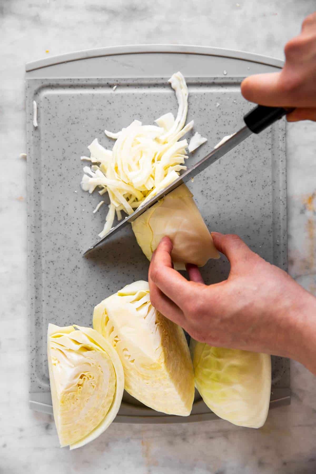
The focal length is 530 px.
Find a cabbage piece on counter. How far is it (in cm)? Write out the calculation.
Pixel: (148, 350)
Endpoints: (116, 293), (185, 415)
Span in pixels = √((185 - 116)² + (415 - 293)²) = 140 px
True span ≈ 13.8 cm
Distance from the camera = focal length · true span / span in pixels = 530 · 13.8 / 140 = 52.2 cm
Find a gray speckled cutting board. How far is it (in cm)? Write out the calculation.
Pixel: (69, 207)
Endpoints: (49, 412), (191, 53)
Span in pixels = √((191 - 49)² + (412 - 53)²) = 386 px
True span ≈ 41.6 cm
Distance from the camera = focal length · true span / span in pixels = 530 · 41.6 / 386 = 57.1 cm
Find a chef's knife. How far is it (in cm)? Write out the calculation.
Pixel: (251, 126)
Endpoints: (84, 253), (282, 108)
Span in pixels = √((282 - 84)² + (253 - 108)²) = 245 px
True span ≈ 21.4 cm
Distance from the camera = focal length · true span / span in pixels = 530 · 21.4 / 245 = 46.3 cm
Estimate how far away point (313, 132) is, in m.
0.58
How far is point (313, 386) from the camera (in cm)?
58.9
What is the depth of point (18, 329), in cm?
58.3
